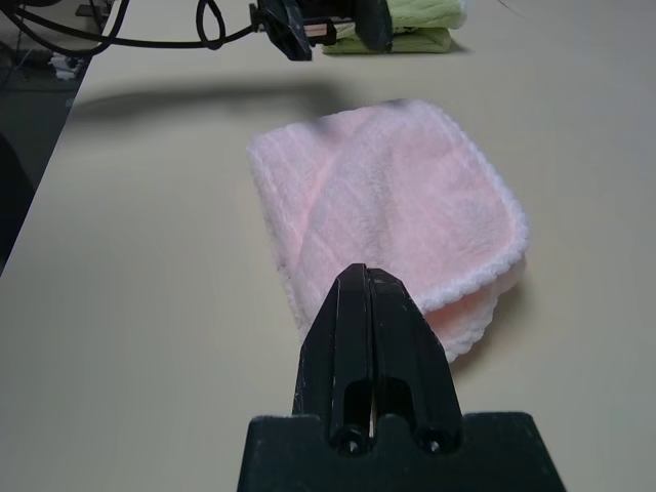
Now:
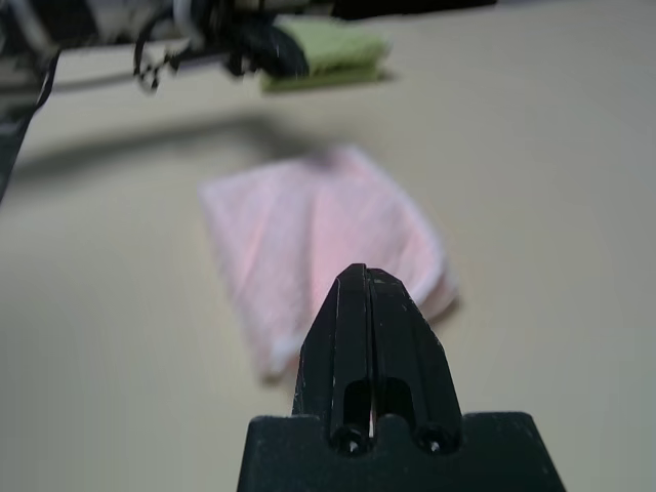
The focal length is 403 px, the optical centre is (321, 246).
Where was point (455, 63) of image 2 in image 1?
[536, 38]
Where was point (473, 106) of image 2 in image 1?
[554, 86]
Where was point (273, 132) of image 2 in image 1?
[333, 98]
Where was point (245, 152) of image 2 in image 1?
[303, 116]
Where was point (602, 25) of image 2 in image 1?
out of view
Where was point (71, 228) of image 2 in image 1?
[122, 178]
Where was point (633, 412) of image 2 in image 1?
out of view
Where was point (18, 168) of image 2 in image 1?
[76, 114]
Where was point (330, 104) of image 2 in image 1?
[396, 72]
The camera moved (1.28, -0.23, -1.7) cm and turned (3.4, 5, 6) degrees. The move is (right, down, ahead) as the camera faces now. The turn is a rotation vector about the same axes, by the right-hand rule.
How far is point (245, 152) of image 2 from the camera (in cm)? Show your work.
Same point in image 1: (303, 116)
Lens distortion: small
Corrected for the turn = (303, 116) rotated by (-3.4, -5, -6) degrees = (256, 145)
Shift in x = 256 - 245 = 11 px
Pixels from centre = 256 - 321 = -65 px
Depth = (focal length * move right - pixels from centre * move ahead) / shift = (403 * 1.28 - (-65) * (-1.7)) / 11 = (515.84 - 110.5) / 11 = 405.34 / 11 = 36.8 cm
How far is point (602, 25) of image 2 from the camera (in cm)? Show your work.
Same point in image 1: out of view, so can't triangulate
Depth: about 70.8 cm
